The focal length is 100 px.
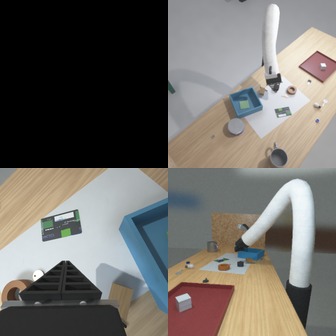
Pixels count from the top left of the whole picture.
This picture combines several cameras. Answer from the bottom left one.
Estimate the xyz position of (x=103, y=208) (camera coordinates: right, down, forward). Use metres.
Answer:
(0.038, -0.086, 0.207)

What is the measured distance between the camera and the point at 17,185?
0.255 meters

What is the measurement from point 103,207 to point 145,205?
0.074m

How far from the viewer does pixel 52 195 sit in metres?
0.232

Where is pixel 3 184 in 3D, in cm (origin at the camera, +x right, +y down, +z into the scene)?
(-21.6, -18.1, 26.3)

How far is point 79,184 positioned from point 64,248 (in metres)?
0.146

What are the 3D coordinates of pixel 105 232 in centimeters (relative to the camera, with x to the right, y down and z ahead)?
(4.0, -3.7, 19.8)

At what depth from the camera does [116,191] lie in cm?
21.0

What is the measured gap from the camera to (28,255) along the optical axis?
213 mm

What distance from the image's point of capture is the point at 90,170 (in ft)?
0.752

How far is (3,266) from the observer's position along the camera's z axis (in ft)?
0.712

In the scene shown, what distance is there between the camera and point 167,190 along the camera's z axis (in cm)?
19.6

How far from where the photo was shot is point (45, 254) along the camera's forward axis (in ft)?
0.681

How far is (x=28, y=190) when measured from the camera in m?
0.246

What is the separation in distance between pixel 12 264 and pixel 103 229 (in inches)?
8.02
